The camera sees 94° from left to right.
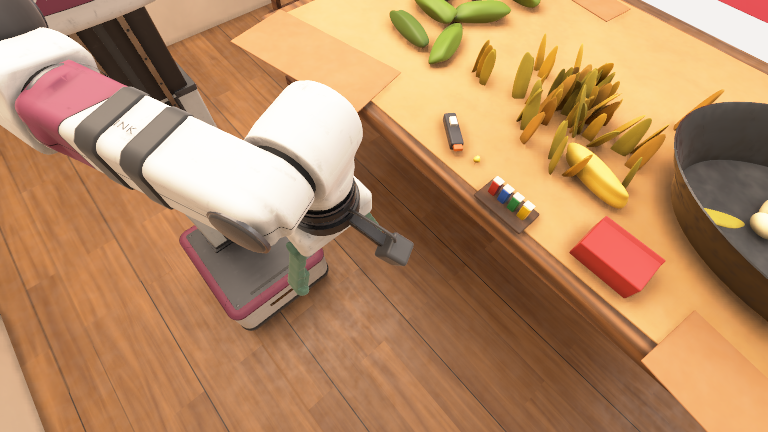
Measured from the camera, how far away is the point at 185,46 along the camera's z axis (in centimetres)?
220.6

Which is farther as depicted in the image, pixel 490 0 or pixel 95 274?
pixel 95 274

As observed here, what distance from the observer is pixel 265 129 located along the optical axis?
0.226 meters

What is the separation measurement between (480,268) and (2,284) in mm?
1970

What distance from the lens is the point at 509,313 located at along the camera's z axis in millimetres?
1460

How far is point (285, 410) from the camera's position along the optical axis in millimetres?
1264

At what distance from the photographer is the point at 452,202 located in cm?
171.3

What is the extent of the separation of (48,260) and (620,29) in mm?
2384

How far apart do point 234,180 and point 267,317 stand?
124.4cm

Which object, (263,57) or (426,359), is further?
(426,359)

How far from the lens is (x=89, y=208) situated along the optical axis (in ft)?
5.354

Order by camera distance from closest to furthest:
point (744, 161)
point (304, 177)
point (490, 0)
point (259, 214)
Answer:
point (259, 214) < point (304, 177) < point (744, 161) < point (490, 0)

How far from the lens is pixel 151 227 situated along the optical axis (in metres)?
1.596

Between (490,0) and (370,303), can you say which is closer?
(490,0)

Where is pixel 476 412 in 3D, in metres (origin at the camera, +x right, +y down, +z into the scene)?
(0.332, 0.705, 1.281)

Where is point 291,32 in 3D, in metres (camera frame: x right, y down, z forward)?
(-0.296, -0.587, 1.143)

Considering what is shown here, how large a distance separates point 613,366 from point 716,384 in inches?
31.23

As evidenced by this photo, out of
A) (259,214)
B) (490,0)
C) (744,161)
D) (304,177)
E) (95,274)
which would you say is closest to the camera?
(259,214)

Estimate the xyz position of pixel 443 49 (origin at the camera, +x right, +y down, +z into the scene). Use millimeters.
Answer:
(177, -494, 1061)

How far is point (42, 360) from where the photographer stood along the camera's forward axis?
131.7 cm

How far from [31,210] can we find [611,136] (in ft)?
7.507

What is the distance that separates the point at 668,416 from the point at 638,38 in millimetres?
1337

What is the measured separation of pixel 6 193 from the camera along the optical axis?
165.6cm
